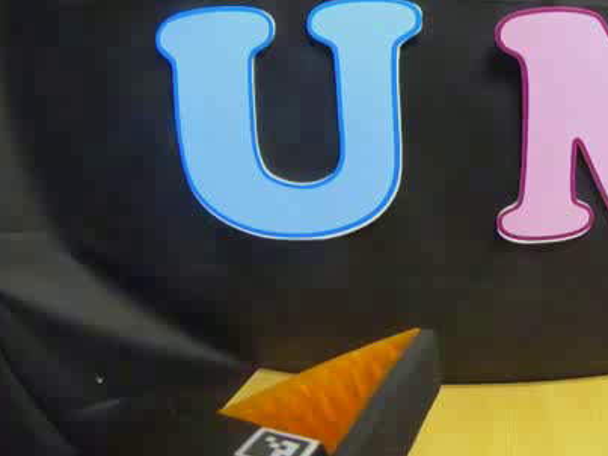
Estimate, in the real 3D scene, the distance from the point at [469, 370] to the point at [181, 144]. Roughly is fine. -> about 49 centimeters
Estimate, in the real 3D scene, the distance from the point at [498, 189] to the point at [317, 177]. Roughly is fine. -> about 20 centimeters
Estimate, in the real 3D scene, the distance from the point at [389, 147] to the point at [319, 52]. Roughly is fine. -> about 14 centimeters
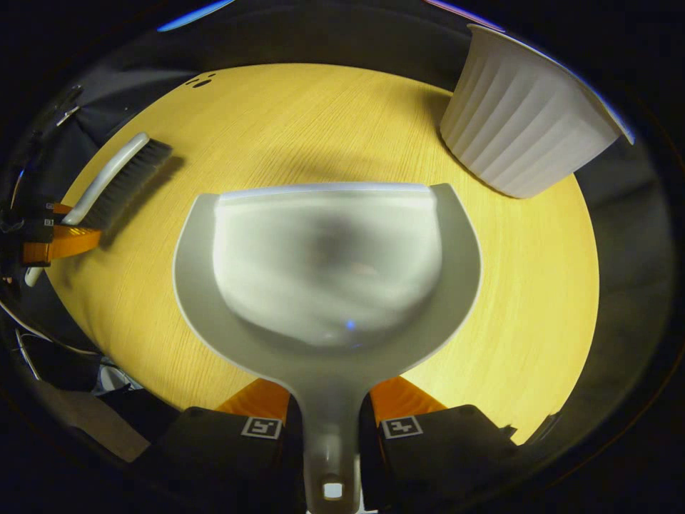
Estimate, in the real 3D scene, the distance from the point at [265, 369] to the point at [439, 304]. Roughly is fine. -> about 12 centimeters
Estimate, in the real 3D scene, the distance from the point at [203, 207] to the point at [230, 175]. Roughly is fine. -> about 8 centimeters
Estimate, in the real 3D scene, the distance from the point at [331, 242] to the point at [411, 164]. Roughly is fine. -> about 16 centimeters
